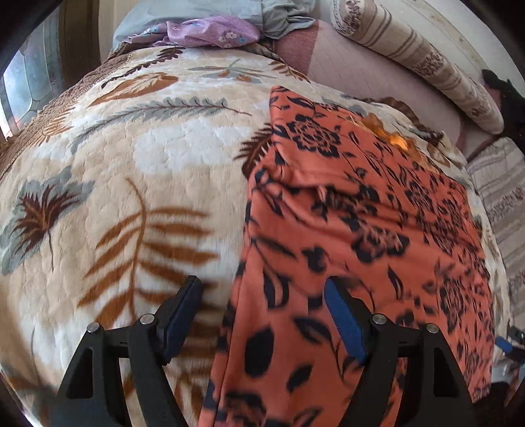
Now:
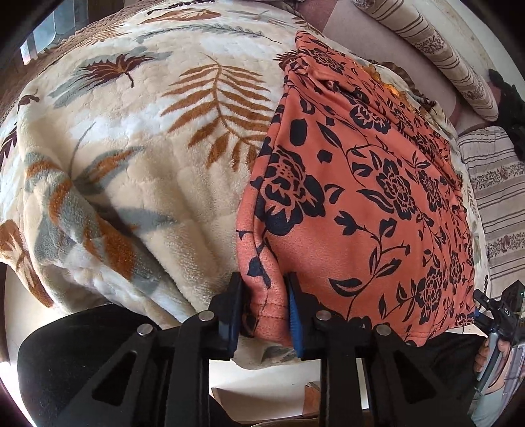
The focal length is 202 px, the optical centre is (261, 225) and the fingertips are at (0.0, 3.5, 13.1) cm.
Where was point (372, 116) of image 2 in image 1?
[384, 236]
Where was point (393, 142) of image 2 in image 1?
[412, 264]
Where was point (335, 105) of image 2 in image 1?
[329, 240]
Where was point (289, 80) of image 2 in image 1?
[251, 219]
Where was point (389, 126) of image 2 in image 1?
[406, 238]
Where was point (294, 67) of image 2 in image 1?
[260, 180]
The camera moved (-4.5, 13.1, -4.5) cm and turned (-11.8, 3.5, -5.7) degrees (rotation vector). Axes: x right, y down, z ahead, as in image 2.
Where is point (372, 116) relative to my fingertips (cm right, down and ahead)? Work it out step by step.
In image 1: (384, 236)
Lens distortion: too large to triangulate
Depth: about 20.4 cm
Right of the camera: about 14.4 cm
Down from the camera: about -14.2 cm
Offset = (right, down, depth) - fingertips = (14.4, -14.2, 20.4) - (0.0, 3.5, 13.1) = (14.4, -17.7, 7.3) cm
Between the fingers? no
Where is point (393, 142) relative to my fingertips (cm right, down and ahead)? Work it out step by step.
In image 1: (412, 264)
Lens distortion: too large to triangulate
Depth: about 21.1 cm
Right of the camera: about 17.7 cm
Down from the camera: about -11.2 cm
Offset = (right, down, depth) - fingertips = (17.7, -11.2, 21.1) - (0.0, 3.5, 13.1) = (17.7, -14.7, 8.0) cm
Between the fingers? no
